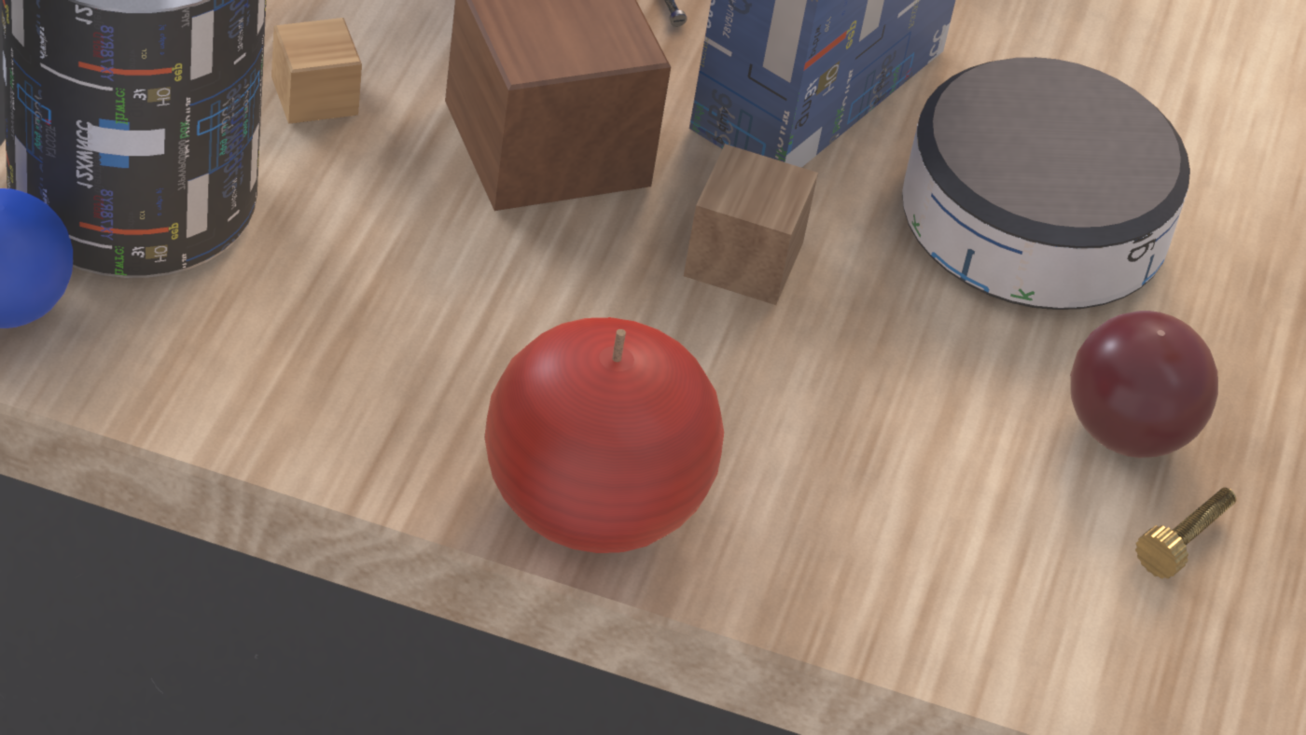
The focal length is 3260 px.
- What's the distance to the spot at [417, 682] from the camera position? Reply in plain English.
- From the lens, the spot at [417, 682] is about 1.833m away.
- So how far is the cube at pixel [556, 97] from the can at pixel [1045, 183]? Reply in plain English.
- In the real scene, the cube at pixel [556, 97] and the can at pixel [1045, 183] are separated by 0.150m, point to point.
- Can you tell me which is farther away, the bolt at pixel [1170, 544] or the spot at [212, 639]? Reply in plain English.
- Checking the bolt at pixel [1170, 544] against the spot at [212, 639], the farther from the camera turns out to be the spot at [212, 639].
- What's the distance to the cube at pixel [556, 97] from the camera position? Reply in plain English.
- The range from the camera to the cube at pixel [556, 97] is 0.969m.
